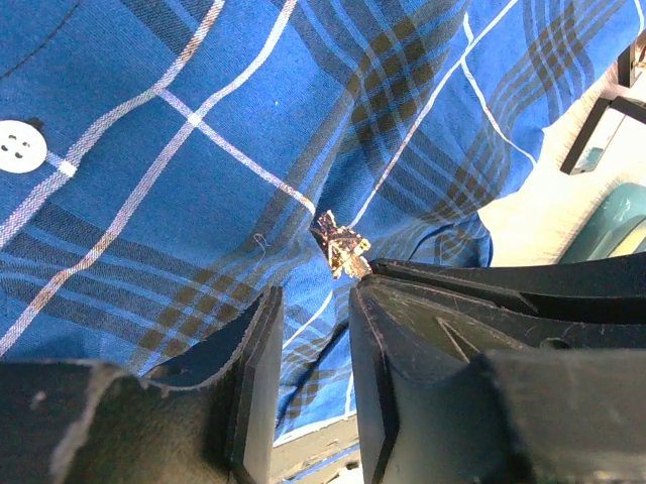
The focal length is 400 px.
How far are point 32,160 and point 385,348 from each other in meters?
0.098

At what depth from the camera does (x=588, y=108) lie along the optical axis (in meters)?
0.342

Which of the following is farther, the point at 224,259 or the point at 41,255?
the point at 224,259

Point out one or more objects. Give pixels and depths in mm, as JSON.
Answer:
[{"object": "cloth", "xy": [151, 182], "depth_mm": 122}]

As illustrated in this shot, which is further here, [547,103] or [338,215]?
[547,103]

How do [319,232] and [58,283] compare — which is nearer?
[58,283]

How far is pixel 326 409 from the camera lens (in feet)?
0.956

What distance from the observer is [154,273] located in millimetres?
136

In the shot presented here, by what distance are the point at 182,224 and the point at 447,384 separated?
0.112m

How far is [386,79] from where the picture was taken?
0.512 feet

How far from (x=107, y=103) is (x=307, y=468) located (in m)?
0.356

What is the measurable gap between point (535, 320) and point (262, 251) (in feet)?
0.361

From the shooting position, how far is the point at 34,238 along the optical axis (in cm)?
10.5

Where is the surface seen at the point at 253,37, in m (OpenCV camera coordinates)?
(-0.021, -0.062, 0.119)

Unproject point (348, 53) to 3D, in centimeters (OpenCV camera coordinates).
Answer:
(0.9, -7.1, 14.7)

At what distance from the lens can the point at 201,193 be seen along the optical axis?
0.134m

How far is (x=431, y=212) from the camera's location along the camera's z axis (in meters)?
0.210

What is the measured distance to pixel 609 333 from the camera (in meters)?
0.141
